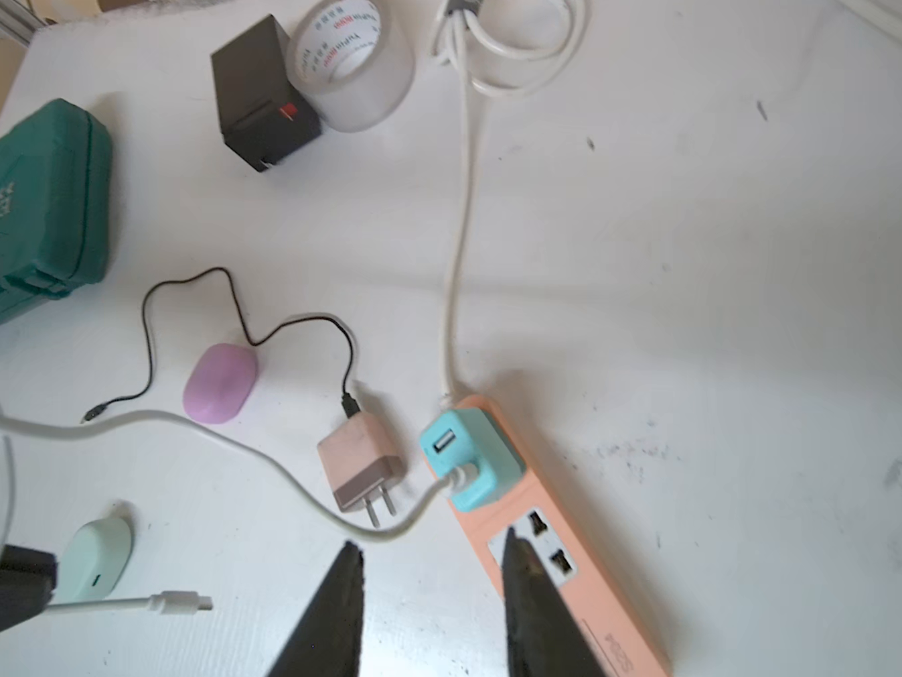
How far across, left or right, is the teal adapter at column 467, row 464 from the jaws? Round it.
right: 2 cm
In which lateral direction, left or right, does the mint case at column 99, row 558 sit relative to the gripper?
left
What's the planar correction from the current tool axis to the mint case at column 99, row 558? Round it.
left: 25 cm, down: 22 cm
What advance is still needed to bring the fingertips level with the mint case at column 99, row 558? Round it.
16 cm
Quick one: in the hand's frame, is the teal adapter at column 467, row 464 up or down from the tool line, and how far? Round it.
down: 8 cm
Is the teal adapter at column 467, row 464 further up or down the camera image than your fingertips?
up
